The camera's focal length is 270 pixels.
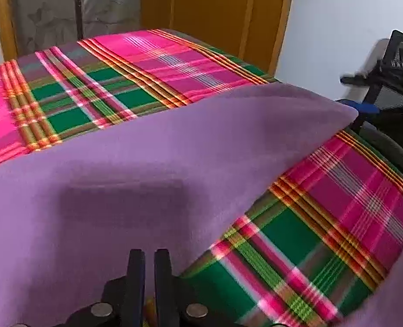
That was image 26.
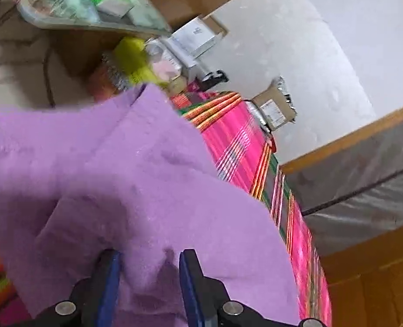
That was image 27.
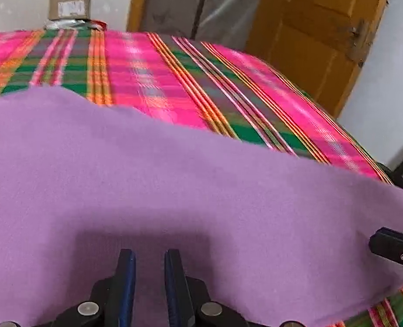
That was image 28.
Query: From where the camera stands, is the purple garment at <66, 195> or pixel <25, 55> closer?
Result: the purple garment at <66, 195>
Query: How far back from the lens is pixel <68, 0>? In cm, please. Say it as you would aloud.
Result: one hundred centimetres
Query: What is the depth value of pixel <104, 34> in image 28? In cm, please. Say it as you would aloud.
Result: fifty-four centimetres
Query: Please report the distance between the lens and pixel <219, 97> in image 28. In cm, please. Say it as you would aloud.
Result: thirty-eight centimetres
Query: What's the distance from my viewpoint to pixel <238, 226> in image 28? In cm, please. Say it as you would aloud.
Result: eighteen centimetres
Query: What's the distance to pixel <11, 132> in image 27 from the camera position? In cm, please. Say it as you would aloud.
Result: twelve centimetres
